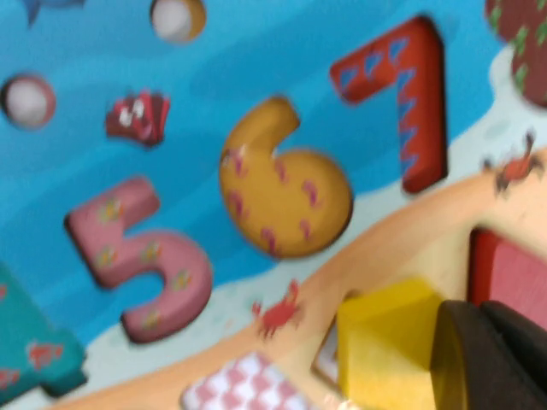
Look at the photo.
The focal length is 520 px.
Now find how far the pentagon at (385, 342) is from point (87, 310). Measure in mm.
72 mm

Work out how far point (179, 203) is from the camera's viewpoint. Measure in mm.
125 mm

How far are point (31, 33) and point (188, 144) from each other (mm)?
42 mm

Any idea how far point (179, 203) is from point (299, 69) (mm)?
43 mm

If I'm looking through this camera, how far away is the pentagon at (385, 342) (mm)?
122 mm

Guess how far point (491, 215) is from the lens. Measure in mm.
133 mm

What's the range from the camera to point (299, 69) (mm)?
124 mm

